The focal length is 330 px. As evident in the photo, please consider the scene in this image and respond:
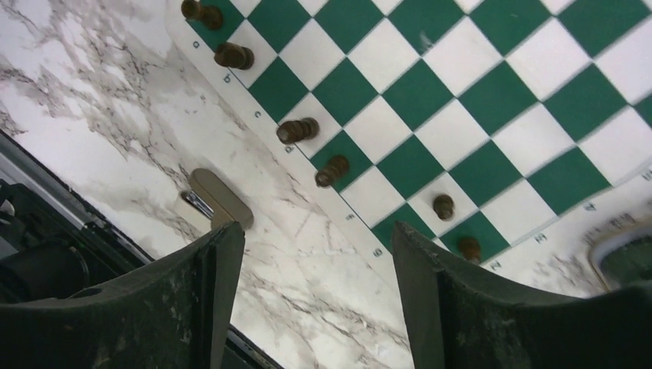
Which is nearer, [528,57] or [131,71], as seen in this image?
[528,57]

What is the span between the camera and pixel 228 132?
0.279 meters

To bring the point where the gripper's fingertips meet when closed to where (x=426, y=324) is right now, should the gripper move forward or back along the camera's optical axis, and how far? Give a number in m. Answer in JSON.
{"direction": "back", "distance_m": 0.051}

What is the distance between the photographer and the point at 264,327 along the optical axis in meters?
0.320

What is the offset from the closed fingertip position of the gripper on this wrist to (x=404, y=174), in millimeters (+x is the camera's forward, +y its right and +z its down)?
(103, 63, -28)

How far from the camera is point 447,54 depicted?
0.225m

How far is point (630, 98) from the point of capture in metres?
0.206

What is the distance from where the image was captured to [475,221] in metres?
0.248

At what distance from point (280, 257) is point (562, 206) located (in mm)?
222

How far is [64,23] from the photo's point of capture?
292mm

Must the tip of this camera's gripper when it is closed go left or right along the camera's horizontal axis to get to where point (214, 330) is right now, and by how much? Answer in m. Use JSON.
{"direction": "left", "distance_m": 0.033}

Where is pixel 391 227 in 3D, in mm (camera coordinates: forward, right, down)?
(264, 51, 33)

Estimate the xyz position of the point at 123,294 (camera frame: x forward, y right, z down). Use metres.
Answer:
(0.070, -0.044, 0.023)

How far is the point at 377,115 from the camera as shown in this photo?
0.246 metres

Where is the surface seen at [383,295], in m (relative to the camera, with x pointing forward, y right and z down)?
(0.282, 0.047, 0.092)

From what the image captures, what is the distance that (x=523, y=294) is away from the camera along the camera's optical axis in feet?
0.223

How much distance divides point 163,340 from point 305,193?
200 mm

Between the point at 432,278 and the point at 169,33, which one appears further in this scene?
the point at 169,33

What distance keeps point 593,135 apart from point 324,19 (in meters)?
0.197

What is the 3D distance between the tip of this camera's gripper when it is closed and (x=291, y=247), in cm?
14.9

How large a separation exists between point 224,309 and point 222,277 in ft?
0.041

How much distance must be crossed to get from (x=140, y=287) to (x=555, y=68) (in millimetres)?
253

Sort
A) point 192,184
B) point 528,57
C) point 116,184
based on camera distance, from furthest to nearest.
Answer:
point 116,184 → point 192,184 → point 528,57

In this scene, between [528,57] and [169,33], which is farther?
[169,33]

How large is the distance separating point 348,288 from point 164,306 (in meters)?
0.225

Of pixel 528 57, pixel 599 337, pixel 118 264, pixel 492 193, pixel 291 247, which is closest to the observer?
pixel 599 337

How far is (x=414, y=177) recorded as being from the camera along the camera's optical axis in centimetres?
25.1
